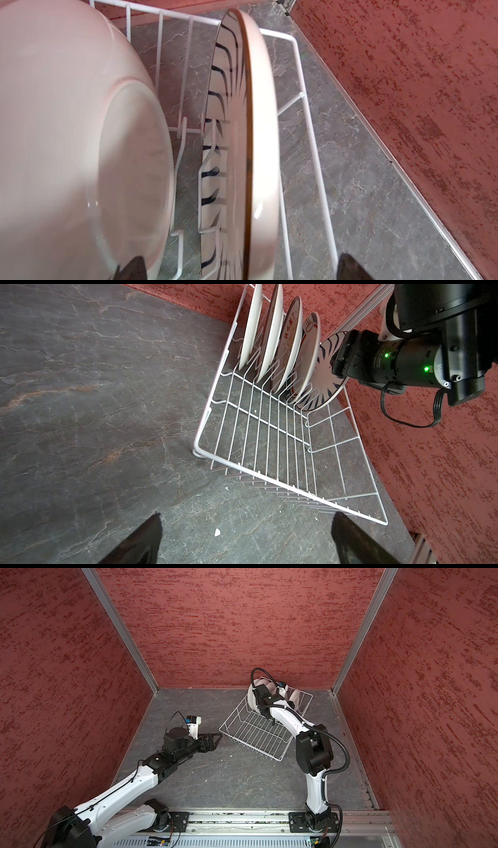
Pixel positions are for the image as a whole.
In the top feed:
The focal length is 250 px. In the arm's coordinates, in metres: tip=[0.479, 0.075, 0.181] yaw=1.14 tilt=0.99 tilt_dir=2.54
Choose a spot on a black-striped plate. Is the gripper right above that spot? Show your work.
Black-striped plate: pixel (257, 149)
Where the gripper would land: (235, 272)
Offset right in the picture ~ 0.003 m
Offset up in the picture ~ 0.038 m
Picture right, in the arm's axes = (cos(yaw), sin(yaw)) = (cos(1.14), sin(1.14)) = (0.418, 0.909)
Picture up, in the arm's axes = (-sin(yaw), cos(yaw)) = (-0.909, 0.418)
Move = offset right * picture right + offset up * picture up = 0.003 * (0.418, 0.909) + 0.038 * (-0.909, 0.418) = (-0.033, 0.019) m
Target = tip + move = (0.479, 0.075) + (-0.033, 0.019) = (0.446, 0.094) m
Length of the move = sqrt((-0.033)**2 + 0.019**2) = 0.038 m
Lined up (within 0.02 m)? 0.038 >= 0.02, so no
